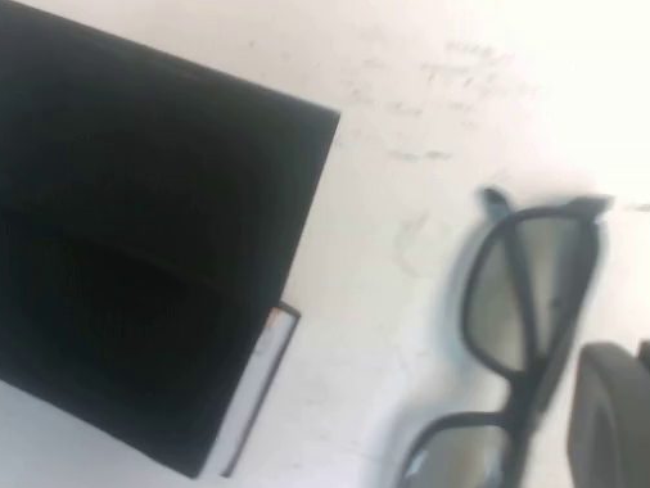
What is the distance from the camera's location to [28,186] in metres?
0.287

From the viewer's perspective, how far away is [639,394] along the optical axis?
0.317ft

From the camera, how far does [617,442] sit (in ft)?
0.292

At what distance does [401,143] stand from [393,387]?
3.79 inches

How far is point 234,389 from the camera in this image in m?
0.264

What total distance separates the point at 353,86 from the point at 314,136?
68 mm

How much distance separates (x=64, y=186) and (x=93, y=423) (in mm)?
85

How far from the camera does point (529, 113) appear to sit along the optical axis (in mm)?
302

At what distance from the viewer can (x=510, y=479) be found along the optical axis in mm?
277

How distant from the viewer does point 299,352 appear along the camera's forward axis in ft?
0.987

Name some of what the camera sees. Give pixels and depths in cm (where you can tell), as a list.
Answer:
- glasses [515, 361]
- case [111, 233]: 27.8 cm

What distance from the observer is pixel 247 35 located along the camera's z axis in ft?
1.079

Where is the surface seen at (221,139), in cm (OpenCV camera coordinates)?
(-3.5, -3.6, 26.4)

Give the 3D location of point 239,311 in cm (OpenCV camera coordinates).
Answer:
(-2.9, 2.3, 26.5)

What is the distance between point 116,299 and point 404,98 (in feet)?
0.449
